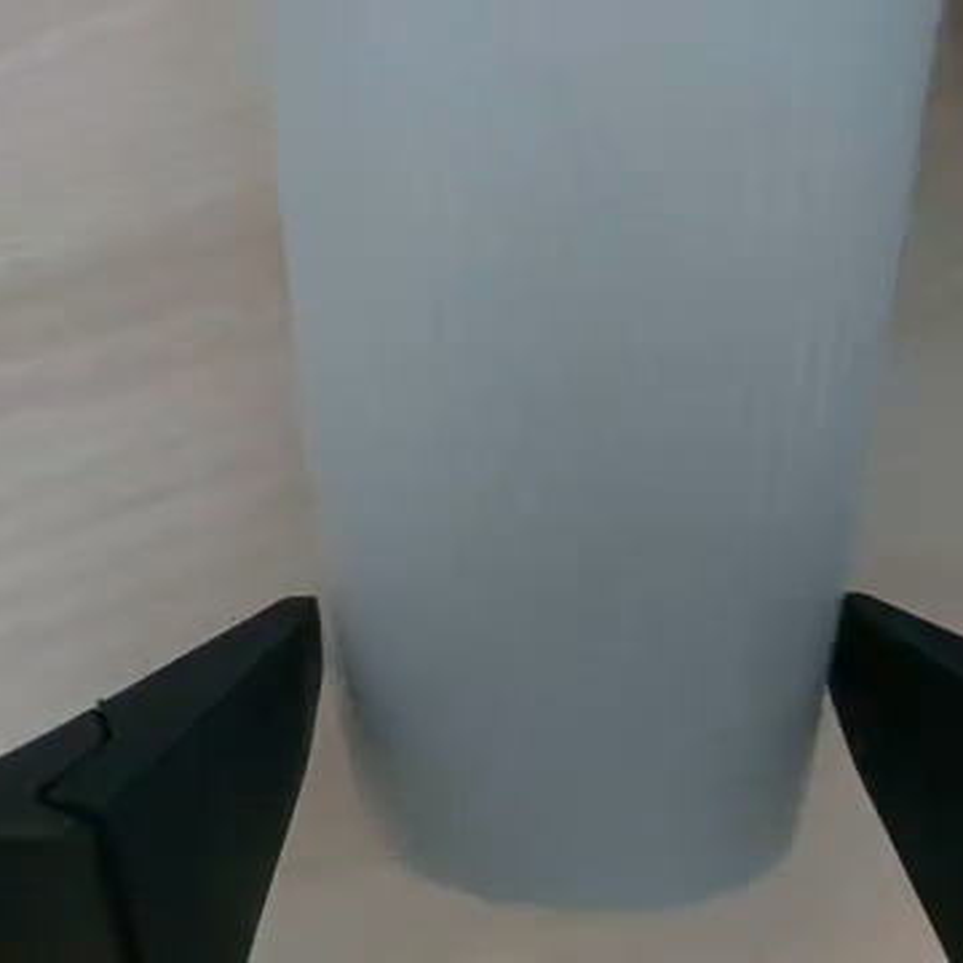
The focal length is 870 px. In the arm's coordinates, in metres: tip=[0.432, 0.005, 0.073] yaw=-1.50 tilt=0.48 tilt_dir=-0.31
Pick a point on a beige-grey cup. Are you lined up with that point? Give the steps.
Beige-grey cup: at (573, 402)
Going straight down, the gripper lands at: (580, 641)
Gap right in the picture ≈ -0.008 m
Gap up in the picture ≈ 0.025 m
Picture right, in the arm's axes = (cos(yaw), sin(yaw)) = (cos(-1.50), sin(-1.50)) = (0.071, -0.997)
Picture up, in the arm's axes = (-sin(yaw), cos(yaw)) = (0.997, 0.071)
Move = gap right × picture right + gap up × picture up = -0.008 × (0.071, -0.997) + 0.025 × (0.997, 0.071) = (0.024, 0.010) m
Target = tip + move = (0.432, 0.005) + (0.024, 0.010) = (0.456, 0.015) m
Distance to move = √(0.024² + 0.010²) = 0.026 m
Lined up (within 0.02 m)? 0.026 ≥ 0.02, so no
